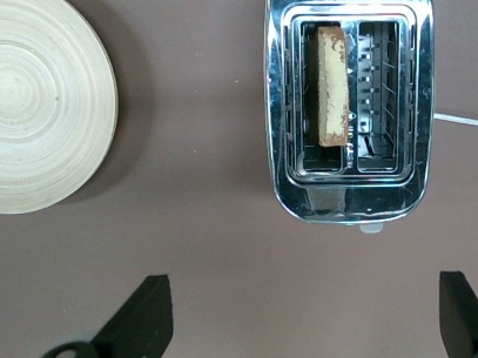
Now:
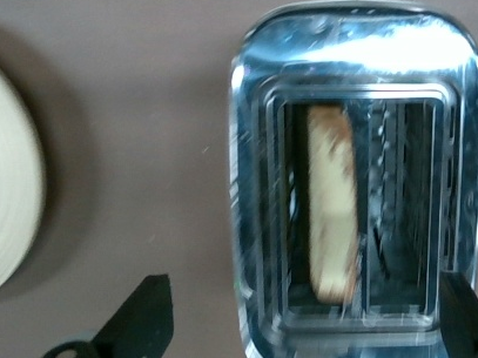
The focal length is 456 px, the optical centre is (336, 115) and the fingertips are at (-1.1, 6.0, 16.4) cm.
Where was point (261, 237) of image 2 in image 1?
[286, 114]
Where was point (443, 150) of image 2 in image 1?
[406, 55]
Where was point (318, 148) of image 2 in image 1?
[325, 44]
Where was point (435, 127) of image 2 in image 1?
[400, 38]
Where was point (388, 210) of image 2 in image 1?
[374, 116]
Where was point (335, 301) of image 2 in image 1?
[336, 144]
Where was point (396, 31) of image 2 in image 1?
out of view
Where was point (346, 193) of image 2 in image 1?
[342, 70]
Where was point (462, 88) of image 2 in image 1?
[418, 12]
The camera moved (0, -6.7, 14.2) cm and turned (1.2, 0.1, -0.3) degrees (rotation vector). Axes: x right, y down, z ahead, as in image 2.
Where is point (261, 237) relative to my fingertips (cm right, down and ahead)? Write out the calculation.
Match in image 1: (286, 114)
Lens distortion: small
Without the rotation = (286, 114) rotated by (-1.2, -0.1, 0.3) degrees = (285, 123)
Shift in y = 123 - 237 = -114 px
Pixels from centre = 123 - 115 = 8 px
Depth = (focal length * move down - pixels from centre * move ahead) / shift = (456 * (-6.7) - 8 * 14.2) / (-114) = (-3055.2 - 113.6) / (-114) = -3168.8 / (-114) = 27.8 cm
Right of the camera = (x - centre x) * depth / focal length = (261 - 336) * 27.8 / 456 = -4.6 cm
Down from the camera = (y - centre y) * depth / focal length = (237 - 115) * 27.8 / 456 = 7.4 cm
From the fingertips = (right, down, depth) - fingertips = (-4.6, 7.4, 27.8) - (-1.1, 6.0, 16.4) = (-3.5, 1.4, 11.4) cm
If I closed now, would that point be between the fingertips? no
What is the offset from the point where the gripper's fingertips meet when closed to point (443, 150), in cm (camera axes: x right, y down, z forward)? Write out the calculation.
Match in image 1: (406, 55)
Lens distortion: small
Without the rotation = (406, 55) rotated by (-1.2, -0.1, 0.3) degrees = (405, 65)
Shift in y = 65 - 150 = -85 px
Pixels from centre = 65 - 115 = -50 px
Depth = (focal length * move down - pixels from centre * move ahead) / shift = (456 * (-6.7) - (-50) * 14.2) / (-85) = (-3055.2 - (-710)) / (-85) = -2345.2 / (-85) = 27.6 cm
Right of the camera = (x - centre x) * depth / focal length = (443 - 336) * 27.6 / 456 = 6.5 cm
Down from the camera = (y - centre y) * depth / focal length = (150 - 115) * 27.6 / 456 = 2.1 cm
From the fingertips = (right, down, depth) - fingertips = (6.5, 2.1, 27.6) - (-1.1, 6.0, 16.4) = (7.6, -3.9, 11.2) cm
If I closed now, would that point be between the fingertips? no
